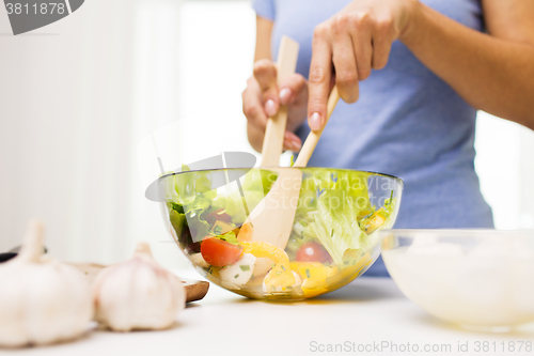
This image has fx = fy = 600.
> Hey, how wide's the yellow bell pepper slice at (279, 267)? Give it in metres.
0.029 metres
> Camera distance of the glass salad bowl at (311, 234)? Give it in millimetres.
524 millimetres
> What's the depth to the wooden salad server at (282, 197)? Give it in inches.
20.3 inches
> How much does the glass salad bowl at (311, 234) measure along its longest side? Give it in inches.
7.7 inches
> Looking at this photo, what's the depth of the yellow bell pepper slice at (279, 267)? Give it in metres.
0.518 metres
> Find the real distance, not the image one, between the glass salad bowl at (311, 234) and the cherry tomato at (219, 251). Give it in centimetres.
8.1 centimetres
